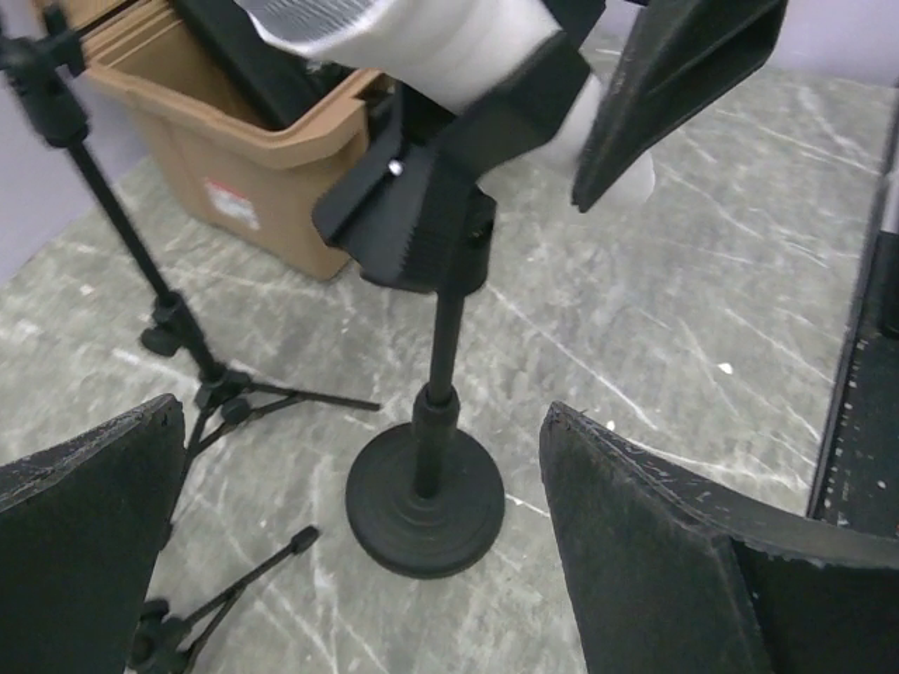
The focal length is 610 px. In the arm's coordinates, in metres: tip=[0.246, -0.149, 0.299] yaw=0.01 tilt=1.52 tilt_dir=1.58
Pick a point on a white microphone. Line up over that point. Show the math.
White microphone: pixel (447, 45)
Where the gripper would land: (434, 638)
Error right in the image ≈ 0.027 m
Error up in the image ≈ 0.060 m
Image right, in the arm's axes = (cos(yaw), sin(yaw)) = (cos(0.01), sin(0.01)) = (1.000, 0.010)
Image up, in the arm's axes = (-sin(yaw), cos(yaw)) = (-0.010, 1.000)
Move = error right · image right + error up · image up = 0.027 · (1.000, 0.010) + 0.060 · (-0.010, 1.000) = (0.026, 0.060) m
Goal = tip + move = (0.246, -0.149) + (0.026, 0.060) = (0.272, -0.089) m
Distance to move = √(0.026² + 0.060²) = 0.065 m
Already lined up (within 0.02 m)? 0.065 ≥ 0.02, so no
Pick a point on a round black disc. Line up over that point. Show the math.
Round black disc: pixel (426, 537)
Where the gripper would land: (434, 638)
Error right in the image ≈ -0.002 m
Error up in the image ≈ 0.059 m
Image right, in the arm's axes = (cos(yaw), sin(yaw)) = (cos(0.01), sin(0.01)) = (1.000, 0.010)
Image up, in the arm's axes = (-sin(yaw), cos(yaw)) = (-0.010, 1.000)
Move = error right · image right + error up · image up = -0.002 · (1.000, 0.010) + 0.059 · (-0.010, 1.000) = (-0.003, 0.059) m
Goal = tip + move = (0.246, -0.149) + (-0.003, 0.059) = (0.243, -0.090) m
Distance to move = √((-0.003)² + 0.059²) = 0.059 m
Already lined up (within 0.02 m)? 0.059 ≥ 0.02, so no
